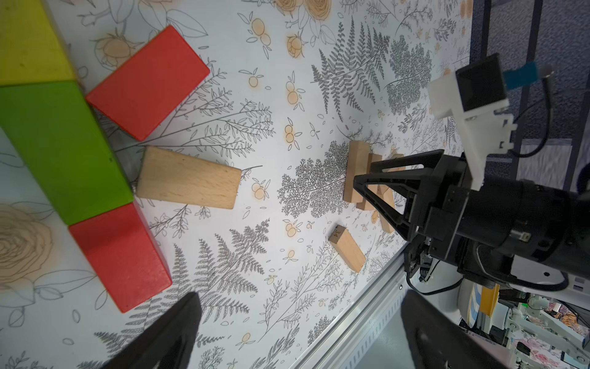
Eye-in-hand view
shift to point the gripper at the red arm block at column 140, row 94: 86 mm to the left and 78 mm up
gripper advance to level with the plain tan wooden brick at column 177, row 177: 55 mm
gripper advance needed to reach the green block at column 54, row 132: 33 mm
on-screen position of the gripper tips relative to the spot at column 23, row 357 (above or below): above
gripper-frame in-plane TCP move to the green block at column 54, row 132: 113 mm to the left and 64 mm up
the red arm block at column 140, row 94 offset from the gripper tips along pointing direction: 59 mm
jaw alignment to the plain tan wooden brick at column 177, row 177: 75 mm to the left and 33 mm up
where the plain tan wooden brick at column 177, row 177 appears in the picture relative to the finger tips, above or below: above
